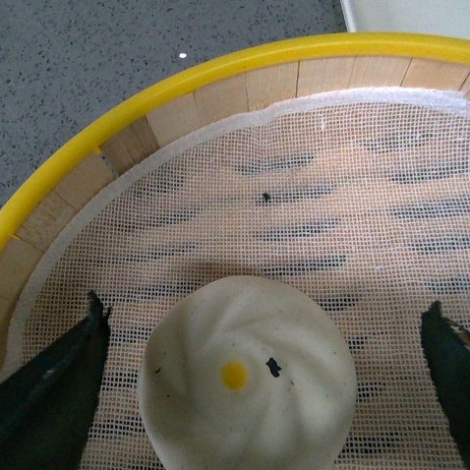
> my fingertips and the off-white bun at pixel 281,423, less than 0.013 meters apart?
No.
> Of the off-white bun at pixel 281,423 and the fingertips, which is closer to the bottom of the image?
The off-white bun at pixel 281,423.
